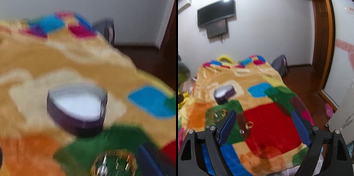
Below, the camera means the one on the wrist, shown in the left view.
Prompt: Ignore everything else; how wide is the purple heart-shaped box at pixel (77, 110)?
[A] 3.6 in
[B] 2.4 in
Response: [A] 3.6 in

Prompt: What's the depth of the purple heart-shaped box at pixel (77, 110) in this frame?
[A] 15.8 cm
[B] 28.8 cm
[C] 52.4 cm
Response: [B] 28.8 cm

